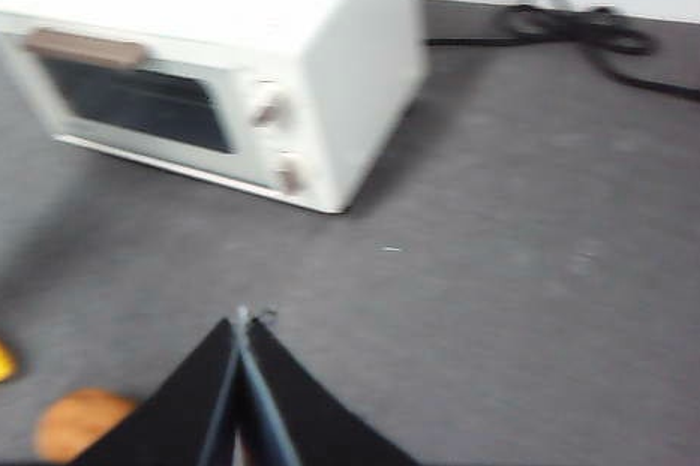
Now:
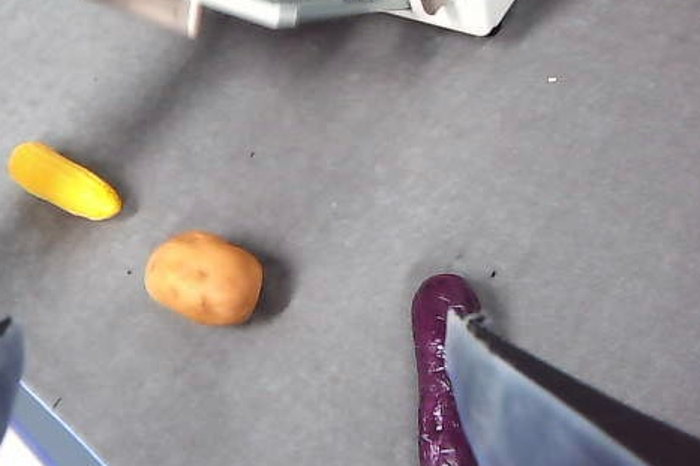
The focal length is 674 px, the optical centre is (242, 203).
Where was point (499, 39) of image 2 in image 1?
[346, 216]
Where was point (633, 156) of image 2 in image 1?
[459, 310]
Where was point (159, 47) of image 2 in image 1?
[53, 219]
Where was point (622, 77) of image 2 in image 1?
[445, 247]
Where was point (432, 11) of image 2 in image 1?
[292, 192]
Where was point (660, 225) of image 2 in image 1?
[485, 367]
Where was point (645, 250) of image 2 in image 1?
[476, 389]
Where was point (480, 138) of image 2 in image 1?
[339, 298]
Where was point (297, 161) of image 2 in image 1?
[183, 321]
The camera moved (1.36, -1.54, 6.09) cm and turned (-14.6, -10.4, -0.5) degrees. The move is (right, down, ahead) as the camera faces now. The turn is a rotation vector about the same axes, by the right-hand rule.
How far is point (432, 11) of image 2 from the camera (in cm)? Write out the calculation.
Match in image 1: (292, 192)
Lens distortion: small
Without the rotation = (292, 192) rotated by (14.6, 10.4, 0.5) degrees = (424, 13)
Parallax in x = 424 - 432 = -8 px, too small to triangulate
Estimated depth ≈ 47.8 cm
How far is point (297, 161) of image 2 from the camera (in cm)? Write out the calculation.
Match in image 1: (183, 321)
Lens distortion: small
Without the rotation = (183, 321) rotated by (14.6, 10.4, 0.5) degrees = (306, 148)
Parallax in y = 148 - 161 = -13 px
Pixels from centre = 148 - 203 = -55 px
Depth = (focal length * move down - pixels from centre * move ahead) / parallax = (674 * (-1.54) - (-55) * 6.09) / (-13) = (-1037.96 - (-334.95)) / (-13) = -703.01 / (-13) = 54.1 cm
